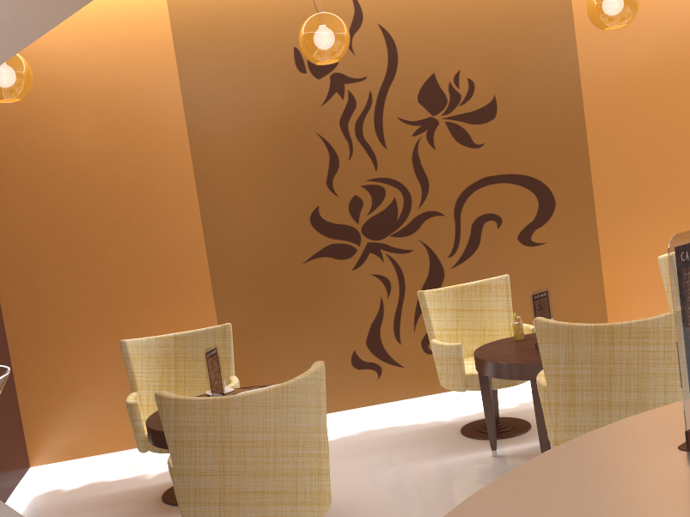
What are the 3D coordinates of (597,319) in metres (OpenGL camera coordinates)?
(2.04, -0.49, -6.24)

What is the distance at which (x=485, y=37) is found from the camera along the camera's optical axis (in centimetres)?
598

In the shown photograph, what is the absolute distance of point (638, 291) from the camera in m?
6.30

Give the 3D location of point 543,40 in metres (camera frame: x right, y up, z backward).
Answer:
(1.54, 1.70, -6.06)

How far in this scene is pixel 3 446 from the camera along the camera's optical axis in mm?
4920

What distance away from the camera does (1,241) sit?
5380 mm

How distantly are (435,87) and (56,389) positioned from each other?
12.0 ft

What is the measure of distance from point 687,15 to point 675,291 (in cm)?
562

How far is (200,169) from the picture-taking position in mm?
5619

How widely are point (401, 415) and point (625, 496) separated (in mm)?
4678

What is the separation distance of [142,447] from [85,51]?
9.35ft

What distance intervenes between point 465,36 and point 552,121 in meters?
0.96

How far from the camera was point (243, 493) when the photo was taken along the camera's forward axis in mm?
3034

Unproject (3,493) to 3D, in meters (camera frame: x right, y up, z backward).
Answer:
(-2.18, -1.50, -4.73)

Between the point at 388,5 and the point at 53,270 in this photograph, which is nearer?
the point at 53,270

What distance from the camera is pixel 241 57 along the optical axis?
5.64m

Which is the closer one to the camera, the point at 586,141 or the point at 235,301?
the point at 235,301

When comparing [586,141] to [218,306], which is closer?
[218,306]

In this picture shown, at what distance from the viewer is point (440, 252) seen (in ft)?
19.6

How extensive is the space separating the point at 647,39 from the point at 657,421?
17.4 ft

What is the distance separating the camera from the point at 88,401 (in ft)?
18.2
